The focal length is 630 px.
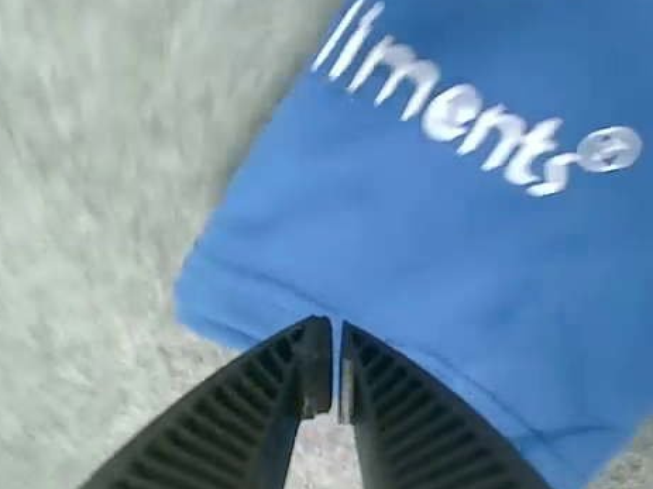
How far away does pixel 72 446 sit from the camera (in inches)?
10.07

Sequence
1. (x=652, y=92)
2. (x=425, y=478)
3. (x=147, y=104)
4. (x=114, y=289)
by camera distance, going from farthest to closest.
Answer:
(x=114, y=289) > (x=147, y=104) > (x=652, y=92) > (x=425, y=478)

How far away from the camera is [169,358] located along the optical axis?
23.5cm

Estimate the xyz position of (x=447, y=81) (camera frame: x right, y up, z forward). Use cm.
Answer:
(3.6, 4.9, 18.6)

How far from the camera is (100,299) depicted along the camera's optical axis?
0.755ft

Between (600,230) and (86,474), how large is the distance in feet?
0.701

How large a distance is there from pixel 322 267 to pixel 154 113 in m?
0.072

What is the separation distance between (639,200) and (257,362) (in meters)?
0.137

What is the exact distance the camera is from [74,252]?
0.225 meters

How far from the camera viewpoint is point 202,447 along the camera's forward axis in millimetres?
94

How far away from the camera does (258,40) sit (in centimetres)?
19.0

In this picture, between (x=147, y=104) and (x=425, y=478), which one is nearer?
(x=425, y=478)

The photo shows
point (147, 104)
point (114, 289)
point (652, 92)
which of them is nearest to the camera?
point (652, 92)

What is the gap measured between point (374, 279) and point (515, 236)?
0.048 meters

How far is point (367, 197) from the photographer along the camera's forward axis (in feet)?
0.668

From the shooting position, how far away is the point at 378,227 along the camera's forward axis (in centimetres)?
20.6

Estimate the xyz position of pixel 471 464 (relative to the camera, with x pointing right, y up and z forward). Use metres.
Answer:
(0.021, -0.032, 0.091)

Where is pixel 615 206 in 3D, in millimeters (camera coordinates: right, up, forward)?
(91, 12, 193)

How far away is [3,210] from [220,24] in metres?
0.099

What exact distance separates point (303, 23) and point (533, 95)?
71 mm

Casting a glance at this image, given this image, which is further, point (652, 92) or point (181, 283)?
point (181, 283)

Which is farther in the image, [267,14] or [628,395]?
[628,395]

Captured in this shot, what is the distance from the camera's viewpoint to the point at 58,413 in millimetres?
251
